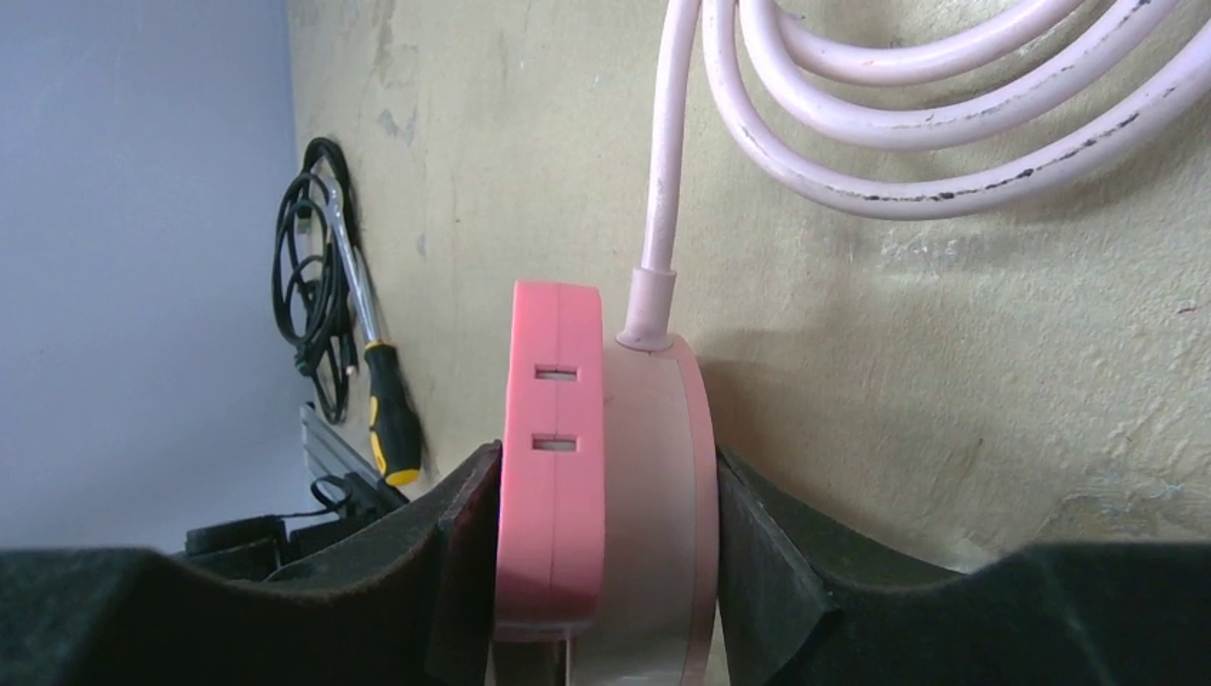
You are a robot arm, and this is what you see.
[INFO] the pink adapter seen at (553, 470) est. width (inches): 0.6
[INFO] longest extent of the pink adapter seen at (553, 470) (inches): 2.5
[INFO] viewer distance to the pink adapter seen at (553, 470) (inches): 3.9
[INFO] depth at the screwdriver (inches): 15.3
